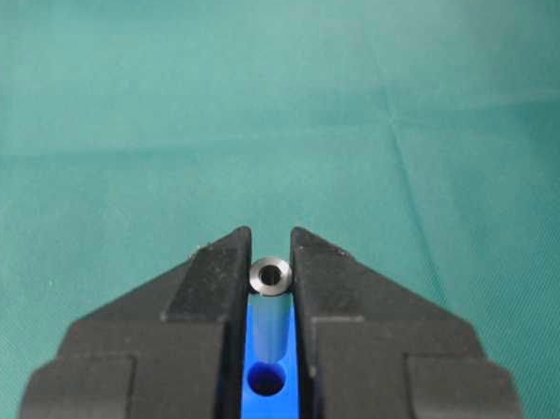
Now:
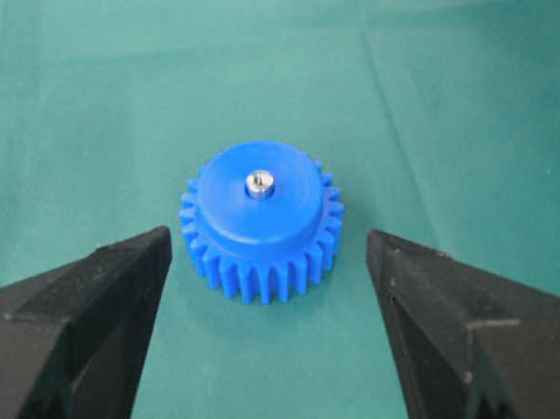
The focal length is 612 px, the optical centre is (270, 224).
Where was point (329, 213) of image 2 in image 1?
hidden
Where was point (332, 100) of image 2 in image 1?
[356, 223]
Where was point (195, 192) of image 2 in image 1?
hidden
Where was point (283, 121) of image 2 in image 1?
hidden
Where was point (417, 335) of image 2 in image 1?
on the gripper
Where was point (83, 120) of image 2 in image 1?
[53, 238]
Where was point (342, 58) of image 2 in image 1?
[368, 168]
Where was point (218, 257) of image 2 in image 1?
out of view
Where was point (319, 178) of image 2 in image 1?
hidden
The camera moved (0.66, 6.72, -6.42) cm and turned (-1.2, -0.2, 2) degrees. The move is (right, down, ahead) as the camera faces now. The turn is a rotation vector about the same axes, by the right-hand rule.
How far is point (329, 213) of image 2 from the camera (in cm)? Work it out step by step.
Match in image 1: hidden, so can't triangulate
Estimated depth ≈ 29.4 cm
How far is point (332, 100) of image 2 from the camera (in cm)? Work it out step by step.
Match in image 1: (356, 223)
Lens distortion: small
With the camera's turn undone = (356, 223) rotated by (1.2, 0.2, -2) degrees = (358, 207)
Disparity in y = 207 − 100 = 107 px
Pixels from centre = 207 − 224 = -17 px
Depth = (focal length × move down − pixels from centre × move ahead) / disparity = (612 × 6.72 − (-17) × (-6.42)) / 107 = (4112.64 − 109.14) / 107 = 4003.5 / 107 = 37.4 cm
